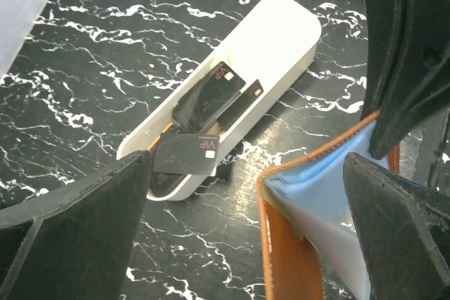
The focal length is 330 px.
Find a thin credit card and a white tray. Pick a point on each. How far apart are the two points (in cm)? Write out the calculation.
Thin credit card: pixel (187, 151), depth ≈ 42.9 cm
White tray: pixel (268, 48), depth ≈ 49.5 cm
Difference across the image ≈ 18.4 cm
Depth difference = 49.5 - 42.9 = 6.6 cm
Total distance = sqrt(difference across the image^2 + depth difference^2) = sqrt(18.4^2 + 6.6^2) = 19.5 cm
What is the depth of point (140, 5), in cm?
59.5
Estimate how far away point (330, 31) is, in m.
0.544
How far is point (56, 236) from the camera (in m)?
0.079
